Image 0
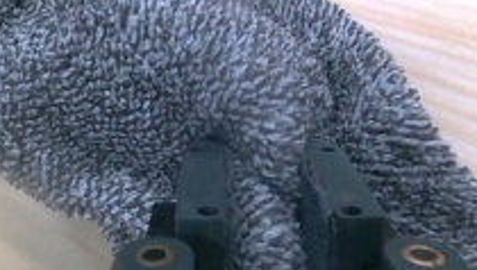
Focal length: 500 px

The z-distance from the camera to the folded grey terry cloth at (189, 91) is 3.8 in.
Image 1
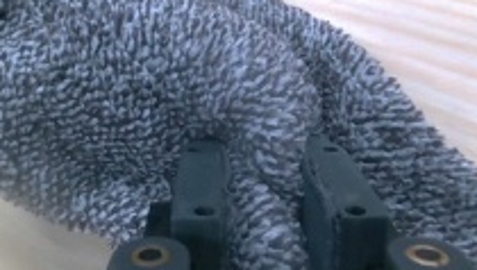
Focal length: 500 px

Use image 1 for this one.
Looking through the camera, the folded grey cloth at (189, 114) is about 3.6 in away.
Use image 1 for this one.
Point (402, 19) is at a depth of 6.1 in.
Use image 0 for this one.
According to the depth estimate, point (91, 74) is 3.7 in from the camera.
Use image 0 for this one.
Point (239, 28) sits 3.9 in from the camera.
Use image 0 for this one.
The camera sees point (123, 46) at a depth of 3.7 in.
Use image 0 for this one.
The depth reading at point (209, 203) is 3.0 in.
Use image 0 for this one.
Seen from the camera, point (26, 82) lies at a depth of 3.6 in.
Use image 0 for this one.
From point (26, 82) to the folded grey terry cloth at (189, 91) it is 1.2 in.
